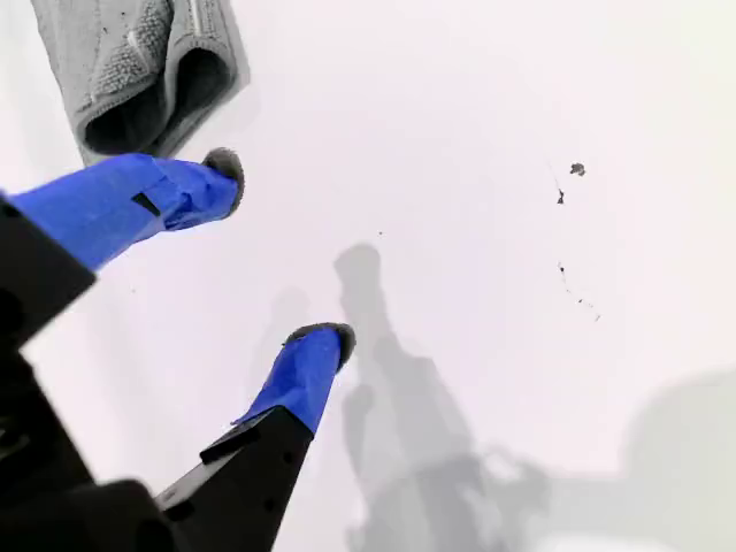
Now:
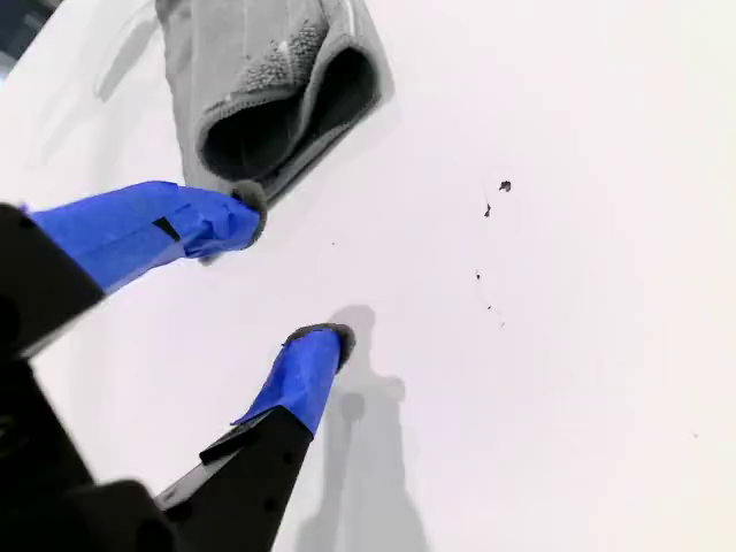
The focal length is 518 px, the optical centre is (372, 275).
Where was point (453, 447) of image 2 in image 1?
[561, 433]
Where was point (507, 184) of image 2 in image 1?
[580, 167]
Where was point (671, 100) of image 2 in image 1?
out of view
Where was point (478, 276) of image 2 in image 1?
[563, 269]
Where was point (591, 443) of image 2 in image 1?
[701, 426]
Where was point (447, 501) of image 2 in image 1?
[562, 479]
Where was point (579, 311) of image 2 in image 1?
[677, 303]
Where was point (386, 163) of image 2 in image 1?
[432, 142]
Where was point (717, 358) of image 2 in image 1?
out of view
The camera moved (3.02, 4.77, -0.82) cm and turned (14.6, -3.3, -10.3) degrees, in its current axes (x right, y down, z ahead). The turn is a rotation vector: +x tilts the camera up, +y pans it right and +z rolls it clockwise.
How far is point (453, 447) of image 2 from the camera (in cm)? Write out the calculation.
In image 1: (561, 433)
Lens distortion: small
Without the rotation = (561, 433) rotated by (-14.6, 3.3, 10.3) degrees = (574, 640)
Parallax in y = 640 − 447 = 193 px
Pixels from centre = 640 − 275 = 365 px
Depth = (focal length × move down − pixels from centre × move ahead) / parallax = (518 × 4.77 − 365 × (-0.82)) / 193 = (2470.86 − (-299.3)) / 193 = 2770.16 / 193 = 14.4 cm
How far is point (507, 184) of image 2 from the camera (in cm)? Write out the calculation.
In image 1: (580, 167)
Lens distortion: small
Without the rotation = (580, 167) rotated by (-14.6, 3.3, 10.3) degrees = (617, 341)
Parallax in y = 341 − 184 = 157 px
Pixels from centre = 341 − 275 = 66 px
Depth = (focal length × move down − pixels from centre × move ahead) / parallax = (518 × 4.77 − 66 × (-0.82)) / 157 = (2470.86 − (-54.12)) / 157 = 2524.98 / 157 = 16.1 cm
